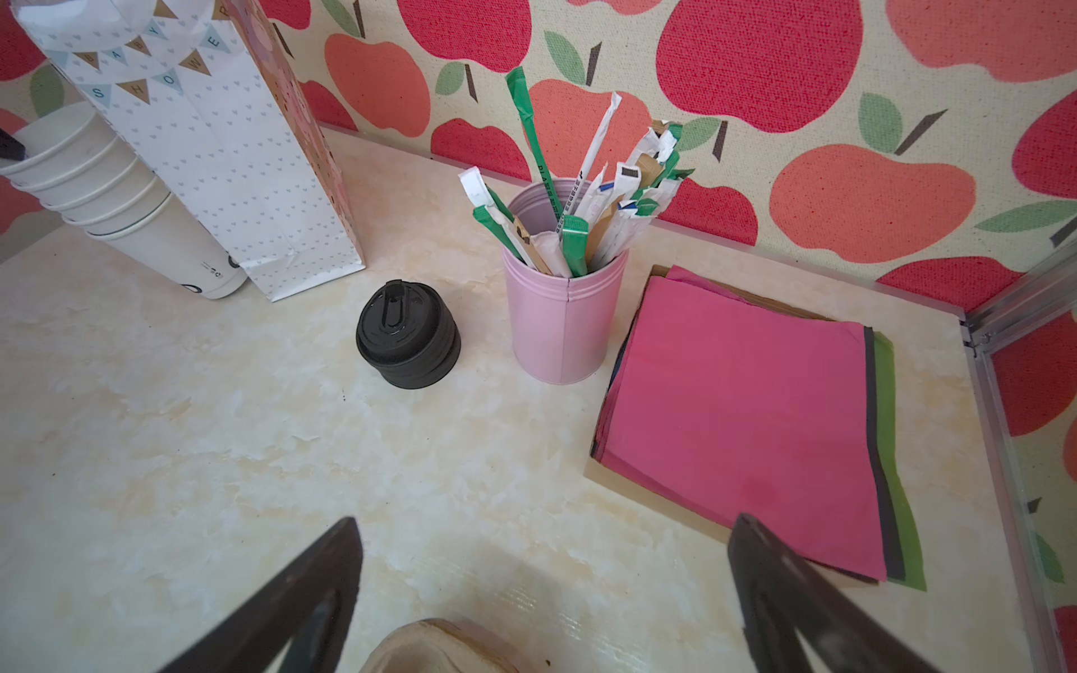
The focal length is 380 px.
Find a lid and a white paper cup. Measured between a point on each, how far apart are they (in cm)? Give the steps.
Lid: at (401, 314), depth ≈ 36.2 cm
White paper cup: at (166, 241), depth ≈ 36.7 cm
Offset across the image ≈ 24.1 cm
Depth offset = 36.7 - 36.2 = 0.5 cm
Total distance = sqrt(offset across the image^2 + depth offset^2) = sqrt(24.1^2 + 0.5^2) = 24.1 cm
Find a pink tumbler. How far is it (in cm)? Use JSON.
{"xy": [558, 309], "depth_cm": 29.2}
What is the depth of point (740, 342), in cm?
35.6
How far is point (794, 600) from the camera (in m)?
0.07
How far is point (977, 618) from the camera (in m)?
0.29
